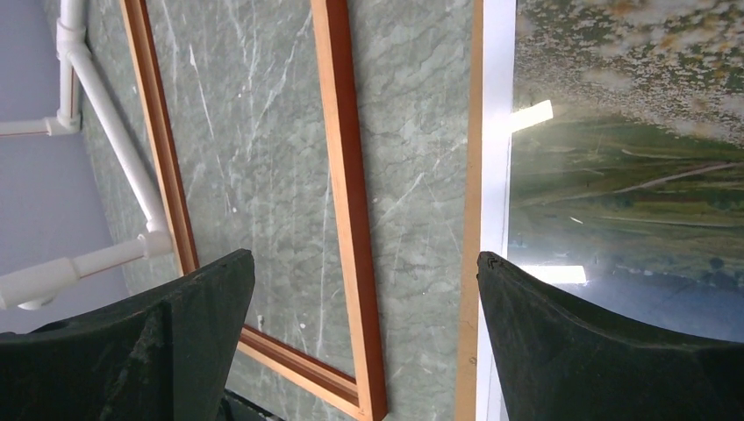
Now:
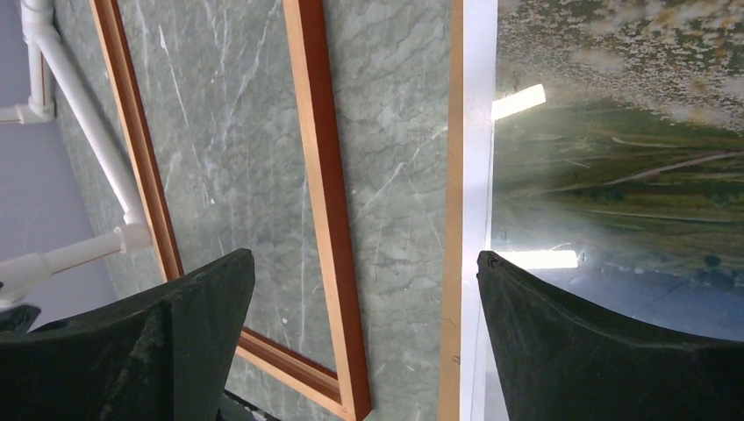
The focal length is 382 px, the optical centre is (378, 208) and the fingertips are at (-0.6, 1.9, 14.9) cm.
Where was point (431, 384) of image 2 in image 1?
[447, 386]
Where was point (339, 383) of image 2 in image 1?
[357, 387]
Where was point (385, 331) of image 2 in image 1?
[403, 334]
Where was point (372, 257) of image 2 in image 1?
[391, 262]
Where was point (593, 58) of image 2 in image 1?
[603, 77]
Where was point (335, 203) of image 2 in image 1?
[357, 209]
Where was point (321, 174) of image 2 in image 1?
[345, 182]
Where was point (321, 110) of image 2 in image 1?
[347, 123]
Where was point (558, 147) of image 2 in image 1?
[571, 158]
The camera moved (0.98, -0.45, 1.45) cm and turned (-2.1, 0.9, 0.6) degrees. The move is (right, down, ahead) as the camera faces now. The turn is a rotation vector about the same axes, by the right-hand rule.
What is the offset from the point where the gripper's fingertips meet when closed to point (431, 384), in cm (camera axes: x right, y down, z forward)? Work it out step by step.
Same point in image 1: (447, 386)
Lens distortion: small
Corrected for the turn = (447, 386) rotated by (2.1, -0.9, -0.6) degrees = (442, 368)
Parallax in y = 368 - 384 = -16 px
Pixels from centre = 368 - 208 = 160 px
Depth = (focal length * move down - pixels from centre * move ahead) / parallax = (382 * (-0.45) - 160 * 1.45) / (-16) = (-171.9 - 232) / (-16) = -403.9 / (-16) = 25.2 cm
Right of the camera = (x - centre x) * depth / focal length = (431 - 378) * 25.2 / 382 = 3.5 cm
Down from the camera = (y - centre y) * depth / focal length = (384 - 208) * 25.2 / 382 = 11.6 cm
From the fingertips = (right, down, depth) - fingertips = (3.5, 11.6, 25.2) - (-0.6, 1.9, 14.9) = (4.1, 9.7, 10.3) cm
If I closed now, would that point be between the fingertips? no
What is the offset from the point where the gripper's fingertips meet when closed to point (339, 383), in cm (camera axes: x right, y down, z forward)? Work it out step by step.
Same point in image 1: (357, 387)
Lens distortion: small
Corrected for the turn = (357, 387) rotated by (2.1, -0.9, -0.6) degrees = (353, 371)
Parallax in x = 353 - 339 = 14 px
Pixels from centre = 353 - 378 = -25 px
Depth = (focal length * move right - pixels from centre * move ahead) / parallax = (382 * 0.98 - (-25) * 1.45) / 14 = (374.36 - (-36.25)) / 14 = 410.61 / 14 = 29.3 cm
Right of the camera = (x - centre x) * depth / focal length = (339 - 378) * 29.3 / 382 = -3.0 cm
Down from the camera = (y - centre y) * depth / focal length = (383 - 208) * 29.3 / 382 = 13.4 cm
From the fingertips = (right, down, depth) - fingertips = (-3.0, 13.4, 29.3) - (-0.6, 1.9, 14.9) = (-2.4, 11.5, 14.4) cm
If I closed now, would that point be between the fingertips? no
